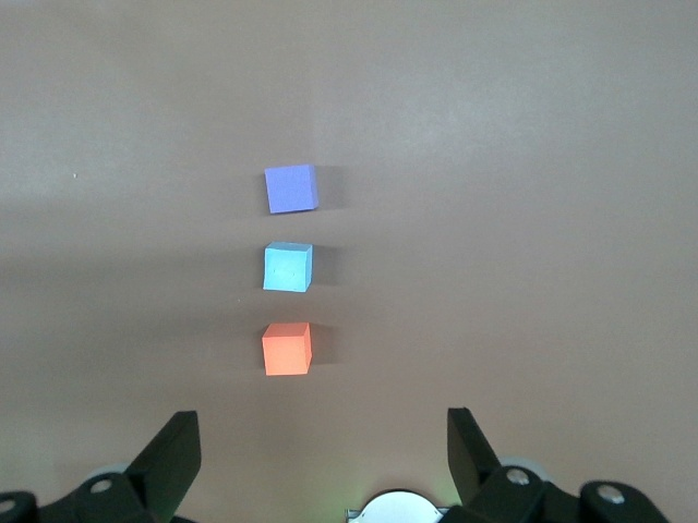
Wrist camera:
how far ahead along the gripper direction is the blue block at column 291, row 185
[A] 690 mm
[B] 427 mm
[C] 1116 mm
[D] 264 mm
B
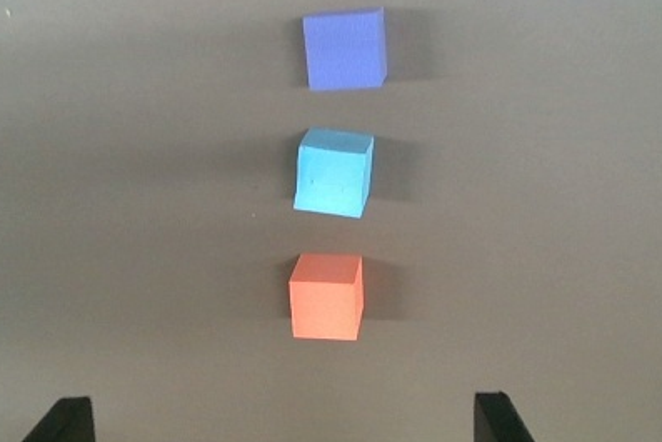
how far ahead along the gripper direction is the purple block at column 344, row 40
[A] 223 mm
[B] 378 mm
B
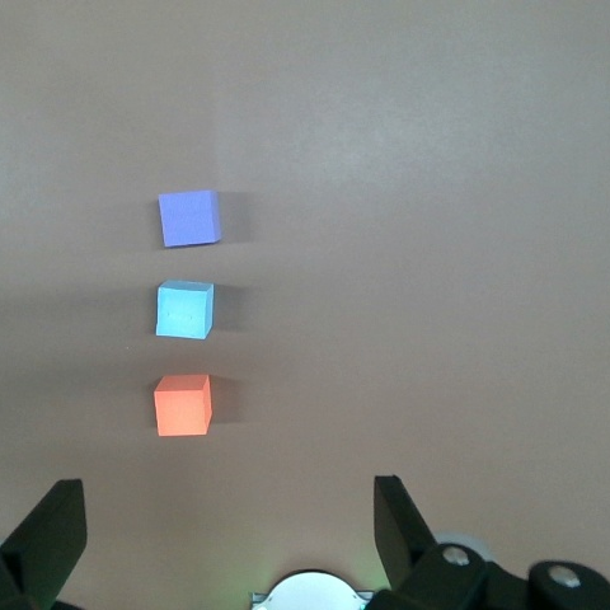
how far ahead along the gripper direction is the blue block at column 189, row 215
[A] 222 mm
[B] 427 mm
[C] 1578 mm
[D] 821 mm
B
